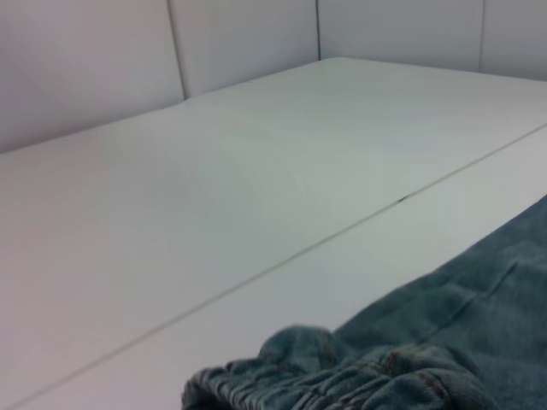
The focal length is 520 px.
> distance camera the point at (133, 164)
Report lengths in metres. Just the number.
0.729
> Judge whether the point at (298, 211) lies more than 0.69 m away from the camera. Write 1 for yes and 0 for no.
0
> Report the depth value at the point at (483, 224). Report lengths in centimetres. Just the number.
48.1
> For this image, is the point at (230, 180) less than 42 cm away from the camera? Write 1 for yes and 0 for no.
0
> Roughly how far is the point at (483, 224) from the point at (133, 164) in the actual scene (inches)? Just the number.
18.2
